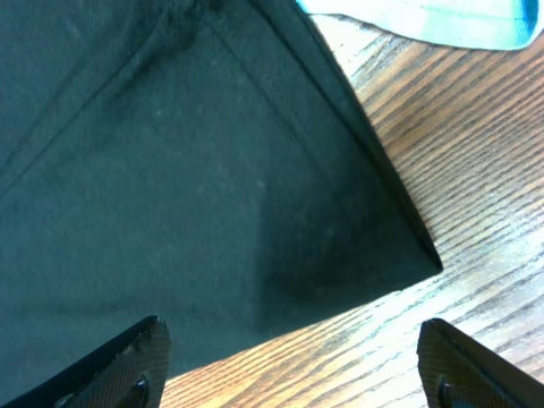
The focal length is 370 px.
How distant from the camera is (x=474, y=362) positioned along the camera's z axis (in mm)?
66

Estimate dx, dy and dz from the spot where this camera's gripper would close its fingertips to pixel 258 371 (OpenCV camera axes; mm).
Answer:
(-12, 53, 98)

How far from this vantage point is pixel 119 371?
7.2 centimetres

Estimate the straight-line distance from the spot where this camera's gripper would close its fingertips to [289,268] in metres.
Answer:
0.071

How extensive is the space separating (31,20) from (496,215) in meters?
0.202

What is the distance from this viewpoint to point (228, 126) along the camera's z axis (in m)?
0.149

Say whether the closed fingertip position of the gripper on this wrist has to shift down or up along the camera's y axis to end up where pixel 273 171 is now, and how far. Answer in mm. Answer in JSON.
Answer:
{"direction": "up", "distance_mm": 48}

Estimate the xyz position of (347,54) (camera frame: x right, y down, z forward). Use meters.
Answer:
(0.027, -0.053, 0.129)

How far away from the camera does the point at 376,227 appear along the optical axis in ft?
0.486

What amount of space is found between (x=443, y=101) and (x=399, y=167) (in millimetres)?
28

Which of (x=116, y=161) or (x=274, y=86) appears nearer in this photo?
(x=274, y=86)

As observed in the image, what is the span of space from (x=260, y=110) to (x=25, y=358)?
0.222 metres

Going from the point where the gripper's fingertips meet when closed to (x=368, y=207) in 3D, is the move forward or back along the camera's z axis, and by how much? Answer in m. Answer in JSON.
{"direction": "forward", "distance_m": 0.051}

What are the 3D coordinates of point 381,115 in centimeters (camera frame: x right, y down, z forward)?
(4.0, -3.3, 13.3)

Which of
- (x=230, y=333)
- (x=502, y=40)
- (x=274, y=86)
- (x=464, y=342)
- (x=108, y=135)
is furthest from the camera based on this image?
(x=230, y=333)

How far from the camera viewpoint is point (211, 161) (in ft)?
0.513

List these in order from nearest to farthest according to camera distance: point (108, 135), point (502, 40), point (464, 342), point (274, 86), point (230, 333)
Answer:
point (464, 342)
point (502, 40)
point (274, 86)
point (108, 135)
point (230, 333)

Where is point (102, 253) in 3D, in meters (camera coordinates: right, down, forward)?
(-0.085, 0.025, 0.191)

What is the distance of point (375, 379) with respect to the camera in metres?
0.176

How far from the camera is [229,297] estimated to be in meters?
0.180

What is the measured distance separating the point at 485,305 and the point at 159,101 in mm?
160

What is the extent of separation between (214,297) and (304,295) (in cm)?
4.5

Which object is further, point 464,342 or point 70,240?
point 70,240

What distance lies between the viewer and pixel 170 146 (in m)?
0.159

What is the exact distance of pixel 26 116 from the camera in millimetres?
173

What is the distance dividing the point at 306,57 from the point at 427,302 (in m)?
0.112

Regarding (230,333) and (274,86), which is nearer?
(274,86)
